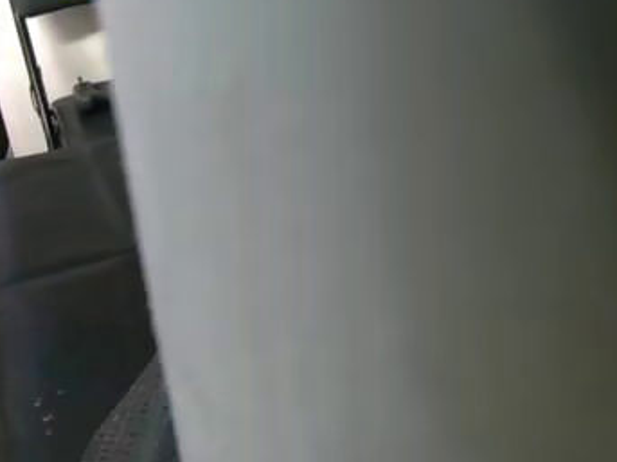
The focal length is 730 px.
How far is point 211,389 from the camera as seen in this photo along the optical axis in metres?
0.07

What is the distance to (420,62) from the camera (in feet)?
0.16

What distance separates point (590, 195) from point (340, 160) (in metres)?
0.02

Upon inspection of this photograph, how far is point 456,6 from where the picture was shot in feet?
0.16

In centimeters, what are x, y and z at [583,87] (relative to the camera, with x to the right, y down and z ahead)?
(1.9, -1.0, 5.0)

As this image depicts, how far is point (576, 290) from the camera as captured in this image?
55 mm

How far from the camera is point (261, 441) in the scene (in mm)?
64

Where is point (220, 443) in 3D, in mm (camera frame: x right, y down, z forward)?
(-8, 19, 67)

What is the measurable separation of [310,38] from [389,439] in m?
0.03

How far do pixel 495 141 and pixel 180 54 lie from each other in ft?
0.08

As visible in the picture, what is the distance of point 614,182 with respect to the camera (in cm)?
5.2

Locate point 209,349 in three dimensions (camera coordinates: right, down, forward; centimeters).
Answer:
(-0.8, 1.0, 6.4)

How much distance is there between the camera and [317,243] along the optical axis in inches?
2.22

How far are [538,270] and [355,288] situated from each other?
1.4cm

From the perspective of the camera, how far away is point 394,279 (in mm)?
56

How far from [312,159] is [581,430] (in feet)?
0.10

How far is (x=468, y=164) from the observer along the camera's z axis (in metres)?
0.05
